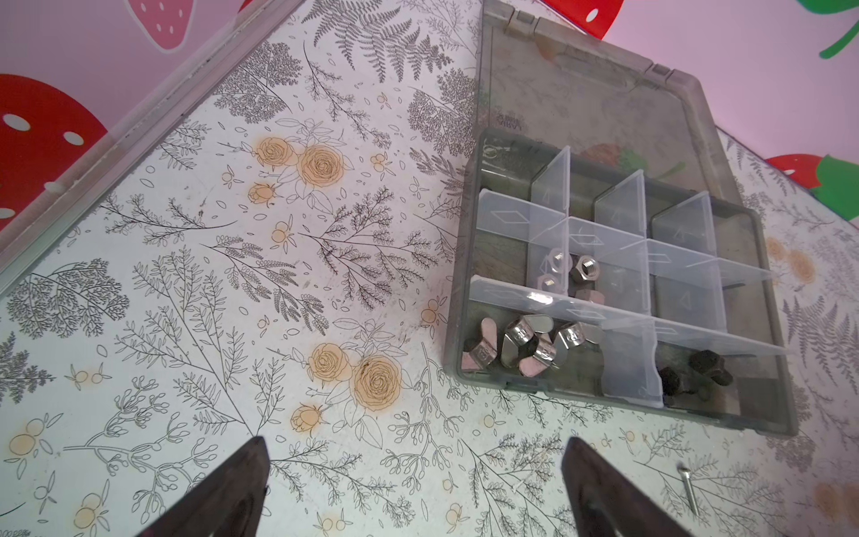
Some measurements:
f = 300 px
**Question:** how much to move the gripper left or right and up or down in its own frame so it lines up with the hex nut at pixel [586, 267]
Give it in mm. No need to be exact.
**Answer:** right: 158, down: 32

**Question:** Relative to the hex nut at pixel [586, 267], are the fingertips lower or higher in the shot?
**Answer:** lower

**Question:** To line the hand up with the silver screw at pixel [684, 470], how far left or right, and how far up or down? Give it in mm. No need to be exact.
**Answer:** right: 235, down: 174

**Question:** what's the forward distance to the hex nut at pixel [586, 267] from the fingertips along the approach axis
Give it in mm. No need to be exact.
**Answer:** 197

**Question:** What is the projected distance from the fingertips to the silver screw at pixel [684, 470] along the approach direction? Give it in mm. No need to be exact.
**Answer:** 103

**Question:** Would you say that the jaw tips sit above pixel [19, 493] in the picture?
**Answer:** yes

